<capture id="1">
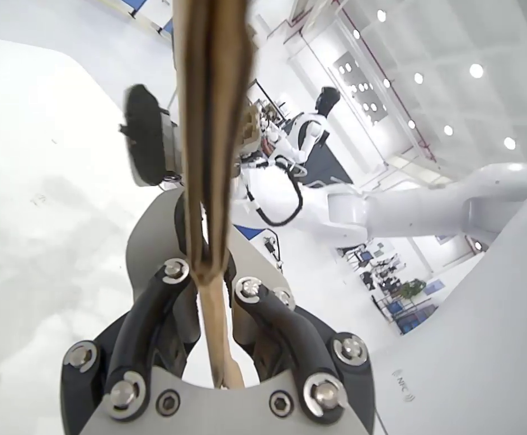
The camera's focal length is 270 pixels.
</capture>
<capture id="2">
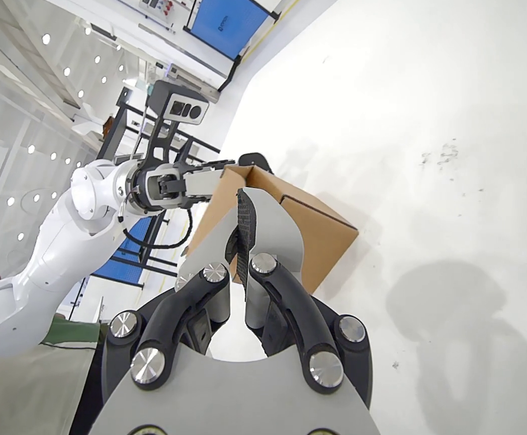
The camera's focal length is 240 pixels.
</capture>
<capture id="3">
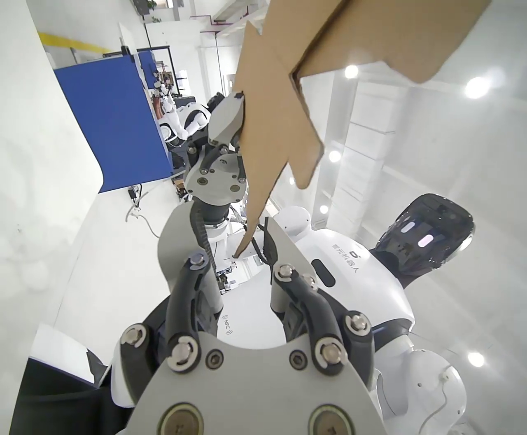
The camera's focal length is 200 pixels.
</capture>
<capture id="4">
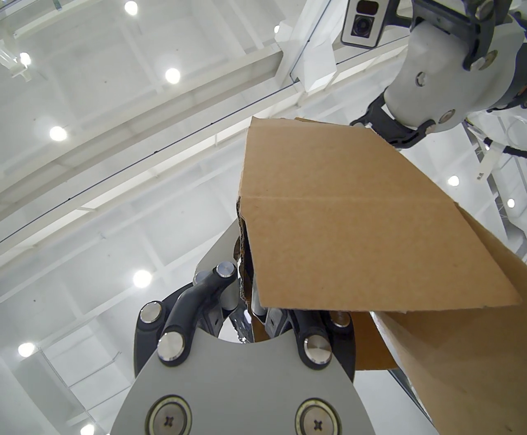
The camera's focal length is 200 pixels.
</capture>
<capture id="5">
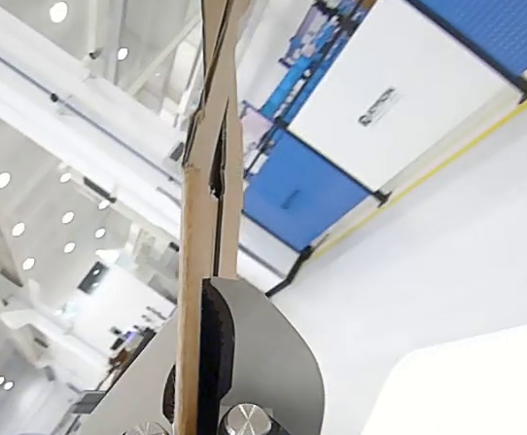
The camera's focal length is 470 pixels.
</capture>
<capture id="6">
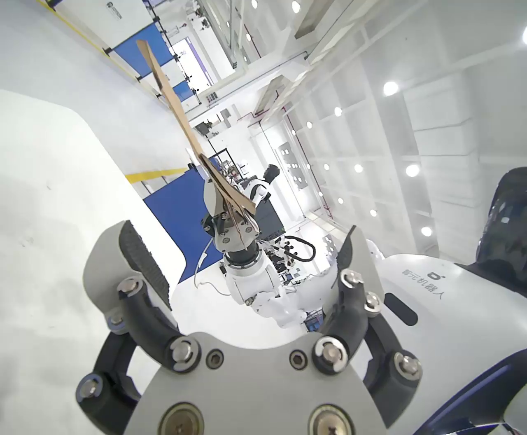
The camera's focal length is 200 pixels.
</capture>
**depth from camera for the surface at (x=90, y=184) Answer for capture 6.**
47.1 centimetres.

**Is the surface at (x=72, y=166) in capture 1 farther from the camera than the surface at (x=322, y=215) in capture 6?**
No.

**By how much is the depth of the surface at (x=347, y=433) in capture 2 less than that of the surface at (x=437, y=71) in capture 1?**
555.9 centimetres.

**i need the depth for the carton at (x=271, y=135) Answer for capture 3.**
12.0 centimetres.

